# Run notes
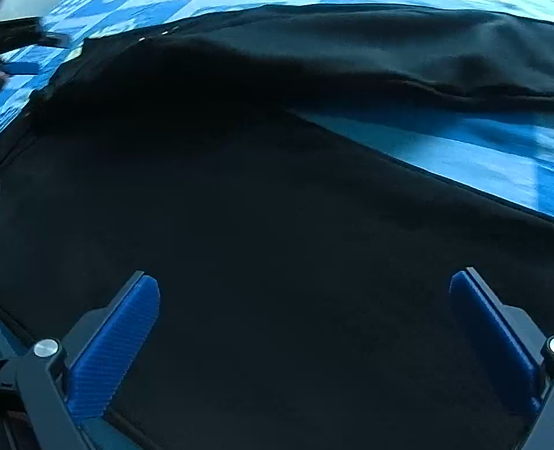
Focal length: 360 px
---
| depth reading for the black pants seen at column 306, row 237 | 0.18 m |
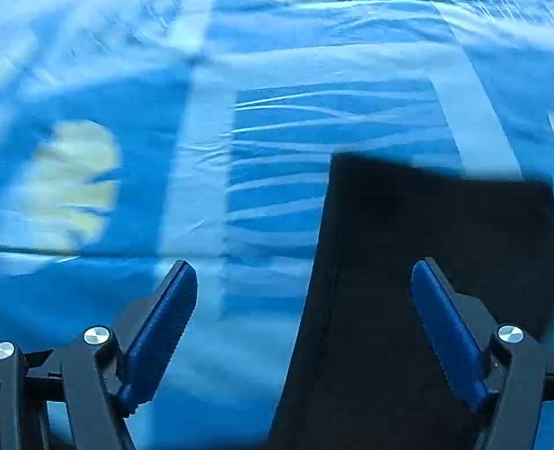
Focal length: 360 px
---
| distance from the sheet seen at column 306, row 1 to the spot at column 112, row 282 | 0.32 m |
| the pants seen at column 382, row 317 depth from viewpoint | 0.18 m |
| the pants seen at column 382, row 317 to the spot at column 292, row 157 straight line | 0.12 m |
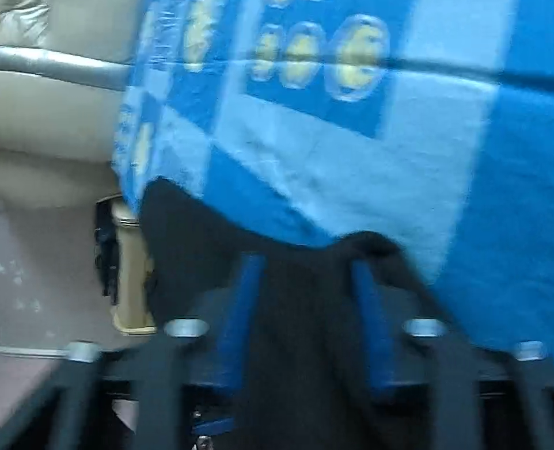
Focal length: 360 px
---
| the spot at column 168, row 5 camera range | 0.53 m |
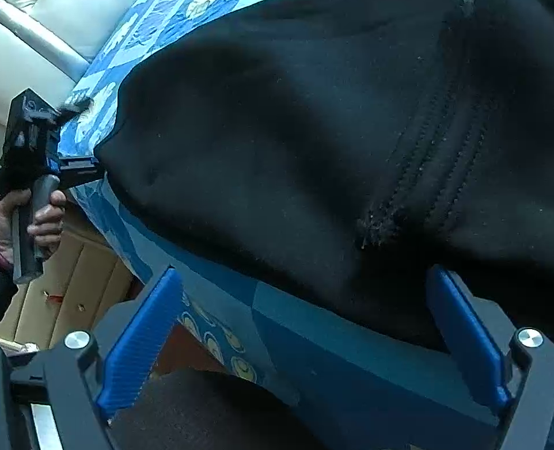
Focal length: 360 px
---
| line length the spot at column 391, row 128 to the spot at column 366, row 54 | 0.06 m |
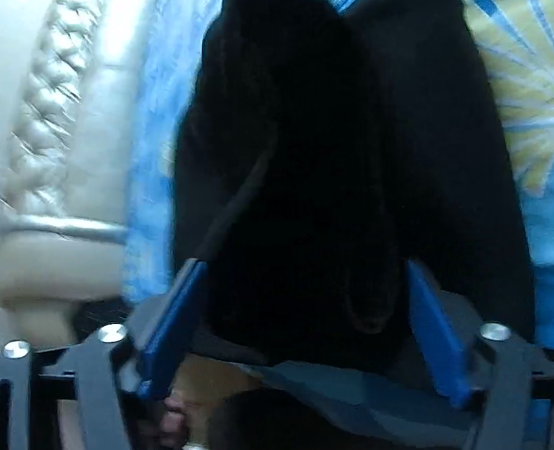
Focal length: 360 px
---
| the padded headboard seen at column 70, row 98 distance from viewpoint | 1.19 m |
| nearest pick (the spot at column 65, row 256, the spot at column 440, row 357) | the spot at column 440, row 357 |
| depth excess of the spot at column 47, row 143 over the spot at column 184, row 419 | 0.83 m |
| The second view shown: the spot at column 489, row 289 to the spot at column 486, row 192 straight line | 0.07 m |
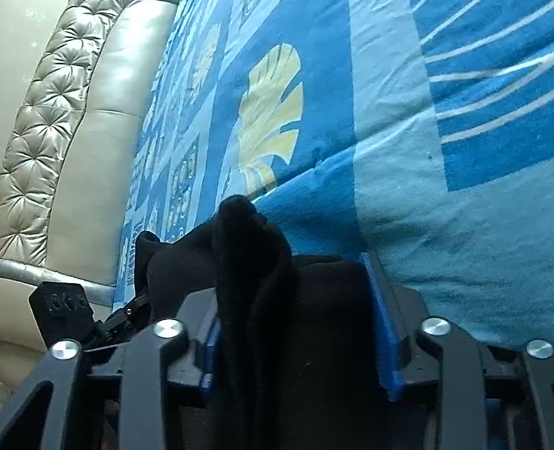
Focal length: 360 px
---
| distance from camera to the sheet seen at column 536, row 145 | 0.07 m |
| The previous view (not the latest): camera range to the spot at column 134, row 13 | 1.25 m |
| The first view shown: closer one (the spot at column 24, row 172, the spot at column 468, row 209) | the spot at column 468, row 209 |
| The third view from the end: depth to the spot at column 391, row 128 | 0.14 m |
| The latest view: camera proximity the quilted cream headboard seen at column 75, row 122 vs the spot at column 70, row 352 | the spot at column 70, row 352 |
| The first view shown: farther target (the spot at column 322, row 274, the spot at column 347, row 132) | the spot at column 347, row 132 |
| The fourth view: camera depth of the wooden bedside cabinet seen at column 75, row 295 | 0.95 m |
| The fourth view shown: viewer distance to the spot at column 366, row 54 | 0.17 m |
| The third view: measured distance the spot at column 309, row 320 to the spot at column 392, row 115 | 0.09 m |
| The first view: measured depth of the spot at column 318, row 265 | 0.17 m |
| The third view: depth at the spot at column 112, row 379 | 0.07 m |
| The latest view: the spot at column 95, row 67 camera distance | 1.19 m |
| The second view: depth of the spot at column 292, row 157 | 0.23 m |
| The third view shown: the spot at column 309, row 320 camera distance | 0.15 m |
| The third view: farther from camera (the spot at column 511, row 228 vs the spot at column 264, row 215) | the spot at column 264, row 215 |
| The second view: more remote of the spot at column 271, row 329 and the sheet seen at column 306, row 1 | the sheet seen at column 306, row 1 |
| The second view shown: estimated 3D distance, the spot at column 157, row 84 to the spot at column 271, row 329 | 0.23 m |
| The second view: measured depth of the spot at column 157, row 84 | 0.28 m |
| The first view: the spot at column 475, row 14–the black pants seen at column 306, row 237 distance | 0.30 m |
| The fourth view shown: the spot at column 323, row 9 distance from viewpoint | 0.21 m |
